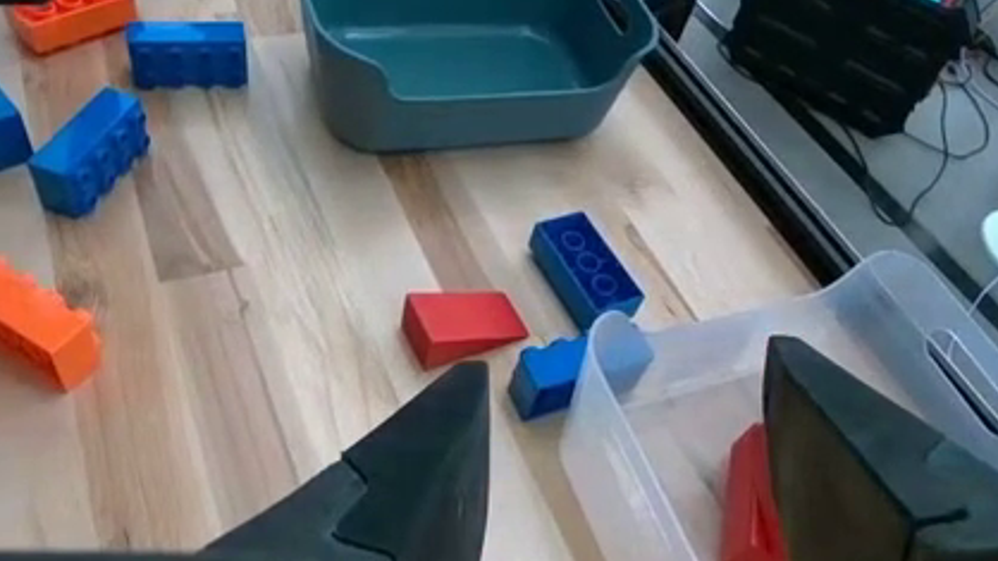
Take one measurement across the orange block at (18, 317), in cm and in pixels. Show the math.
Real span ≈ 2.8 cm
Edge pixels: (2, 344), (38, 287)
Span in pixels = √((38 - 2)² + (344 - 287)²) = 67 px
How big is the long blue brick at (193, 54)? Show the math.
Real span ≈ 6.2 cm
Edge pixels: (130, 54), (244, 54)
Span in pixels = 244 - 130 = 114 px
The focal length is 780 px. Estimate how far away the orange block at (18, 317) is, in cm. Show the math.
Depth = focal length × real span / span in pixels = 780 × 2.8 / 67 = 32.6 cm
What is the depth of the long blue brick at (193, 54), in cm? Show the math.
Depth = focal length × real span / span in pixels = 780 × 6.2 / 114 = 42.4 cm
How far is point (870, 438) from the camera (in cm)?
8.1
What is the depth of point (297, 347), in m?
0.371
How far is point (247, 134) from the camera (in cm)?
45.2
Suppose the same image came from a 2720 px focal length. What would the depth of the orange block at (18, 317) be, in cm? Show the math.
Depth = focal length × real span / span in pixels = 2720 × 2.8 / 67 = 113.7 cm
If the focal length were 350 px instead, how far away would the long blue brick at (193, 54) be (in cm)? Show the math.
Depth = focal length × real span / span in pixels = 350 × 6.2 / 114 = 19.0 cm
